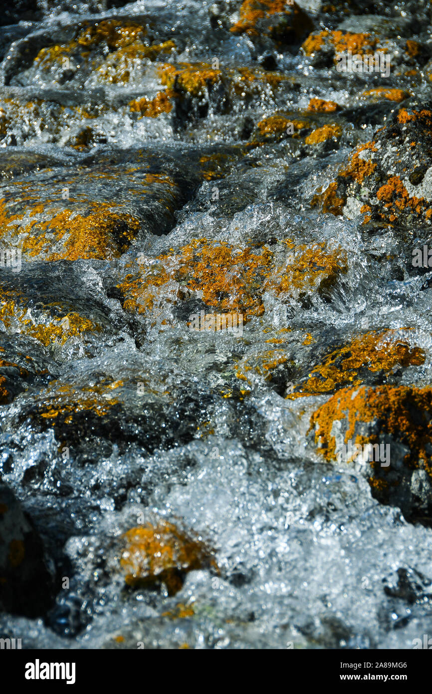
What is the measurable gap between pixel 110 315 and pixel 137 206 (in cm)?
168

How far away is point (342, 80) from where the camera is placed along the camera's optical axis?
373 inches

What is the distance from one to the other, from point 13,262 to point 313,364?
340cm

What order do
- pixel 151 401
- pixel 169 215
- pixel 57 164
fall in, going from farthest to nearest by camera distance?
pixel 57 164
pixel 169 215
pixel 151 401

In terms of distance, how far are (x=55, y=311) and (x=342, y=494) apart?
9.09 ft

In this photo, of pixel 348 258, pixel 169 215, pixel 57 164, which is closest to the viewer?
pixel 348 258

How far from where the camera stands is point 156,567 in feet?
8.51

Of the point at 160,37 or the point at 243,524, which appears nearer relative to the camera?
the point at 243,524

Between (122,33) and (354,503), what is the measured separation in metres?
10.7

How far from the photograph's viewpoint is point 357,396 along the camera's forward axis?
307 cm

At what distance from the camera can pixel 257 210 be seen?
556 centimetres

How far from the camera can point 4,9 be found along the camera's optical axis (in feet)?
42.2

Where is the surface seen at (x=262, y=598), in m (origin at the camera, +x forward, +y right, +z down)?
(2.60, 0.22, 1.20)

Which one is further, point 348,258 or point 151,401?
point 348,258

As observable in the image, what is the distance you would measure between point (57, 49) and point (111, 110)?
2863mm

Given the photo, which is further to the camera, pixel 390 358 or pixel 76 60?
pixel 76 60

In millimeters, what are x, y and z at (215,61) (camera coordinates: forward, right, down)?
(9680, -13, -5082)

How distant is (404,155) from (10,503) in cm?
464

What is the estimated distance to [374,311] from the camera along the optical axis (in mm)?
4469

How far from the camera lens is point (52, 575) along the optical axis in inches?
103

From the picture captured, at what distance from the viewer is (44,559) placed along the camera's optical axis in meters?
2.63

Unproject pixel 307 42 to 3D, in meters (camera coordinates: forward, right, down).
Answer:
(10.43, 1.75, -5.84)

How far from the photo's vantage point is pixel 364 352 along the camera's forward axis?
3.73 meters
